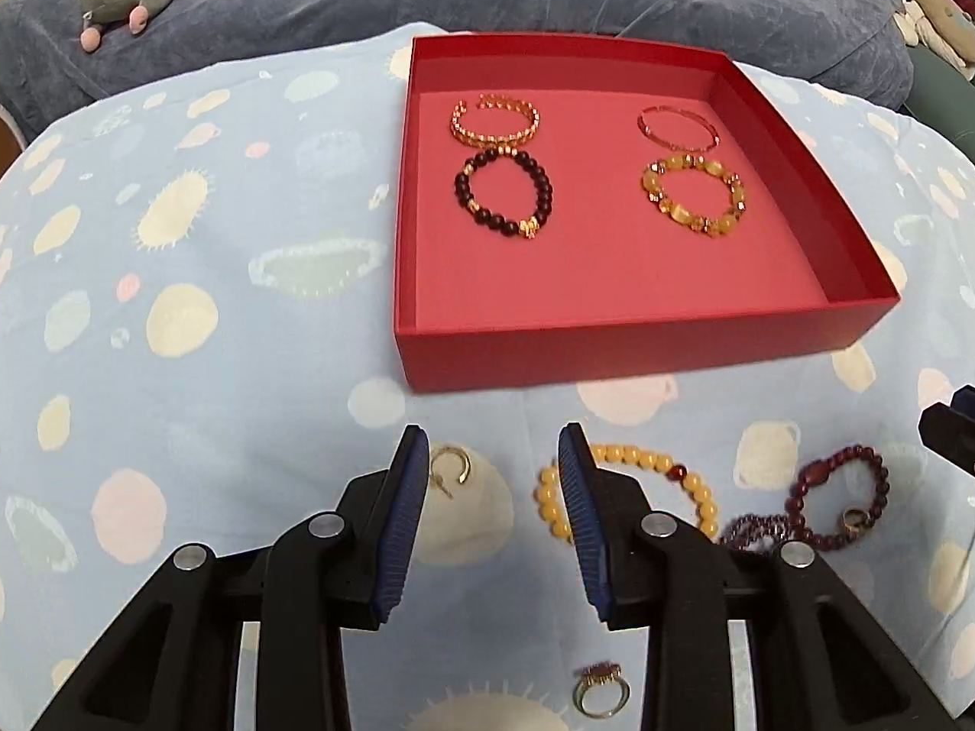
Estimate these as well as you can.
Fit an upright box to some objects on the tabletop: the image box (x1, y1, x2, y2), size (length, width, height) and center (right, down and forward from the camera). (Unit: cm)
- red box: [394, 34, 899, 392]; [25.0, 24.8, 5.0]; [8.0, -11.3, 23.3] cm

